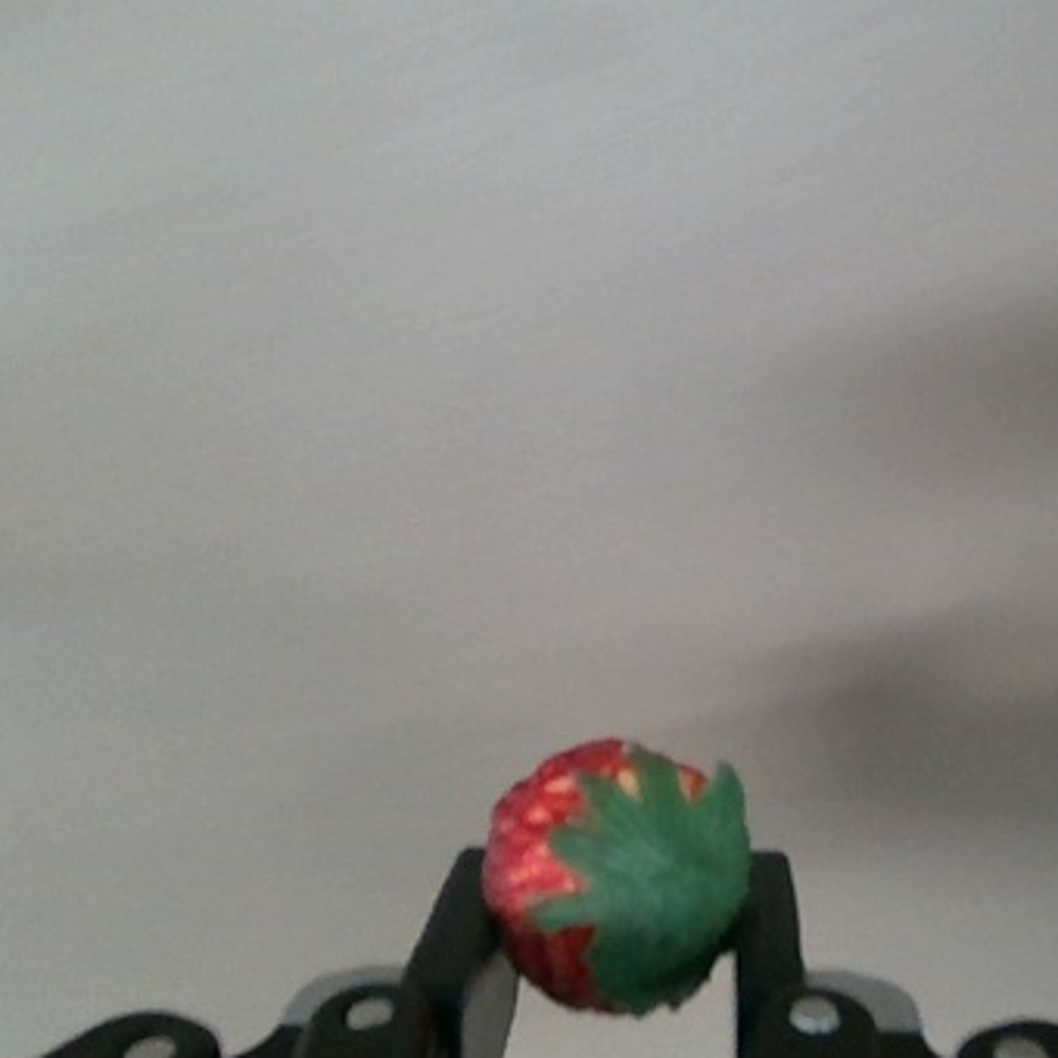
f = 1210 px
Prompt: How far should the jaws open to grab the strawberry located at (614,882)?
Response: 1.2 inches.

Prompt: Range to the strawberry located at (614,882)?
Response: 5.3 inches.

